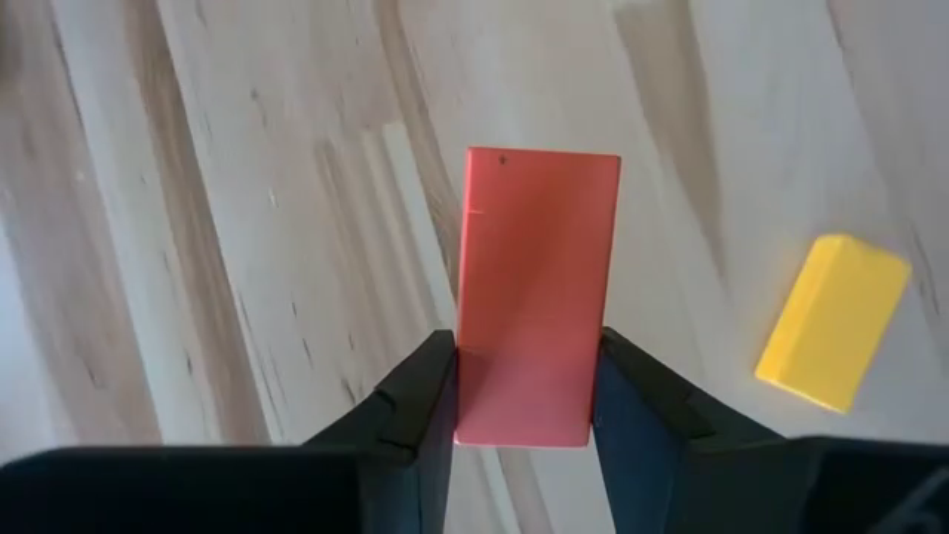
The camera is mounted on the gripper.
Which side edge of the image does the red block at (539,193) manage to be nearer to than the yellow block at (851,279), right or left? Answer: left
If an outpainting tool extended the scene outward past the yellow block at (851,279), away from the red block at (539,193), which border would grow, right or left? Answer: right
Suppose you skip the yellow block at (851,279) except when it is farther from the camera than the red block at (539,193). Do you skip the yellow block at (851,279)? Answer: no
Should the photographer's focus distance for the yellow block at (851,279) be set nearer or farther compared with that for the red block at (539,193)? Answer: farther
